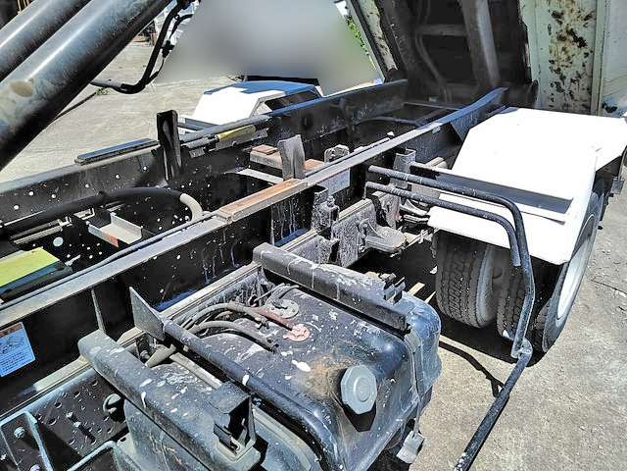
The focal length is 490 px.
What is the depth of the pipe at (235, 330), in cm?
106.7
